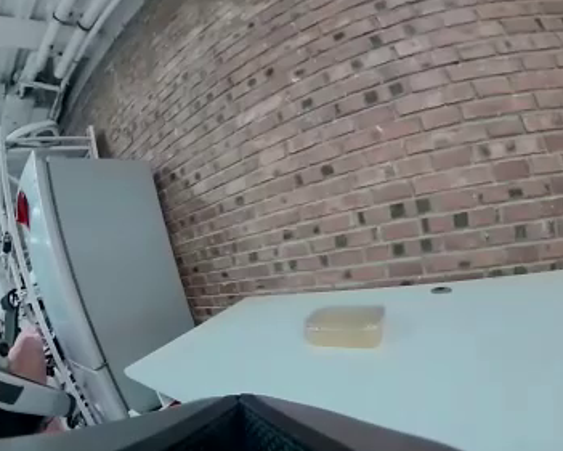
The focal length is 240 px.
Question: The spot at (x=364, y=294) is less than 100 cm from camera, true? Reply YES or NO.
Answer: YES

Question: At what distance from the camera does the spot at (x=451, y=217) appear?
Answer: 66.3 cm

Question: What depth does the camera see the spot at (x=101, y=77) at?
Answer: 139.8 cm

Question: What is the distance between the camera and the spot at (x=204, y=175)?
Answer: 106.1 cm

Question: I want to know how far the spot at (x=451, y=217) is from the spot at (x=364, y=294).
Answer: 34.7 cm

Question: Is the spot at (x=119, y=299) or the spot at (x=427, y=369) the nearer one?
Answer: The spot at (x=427, y=369)

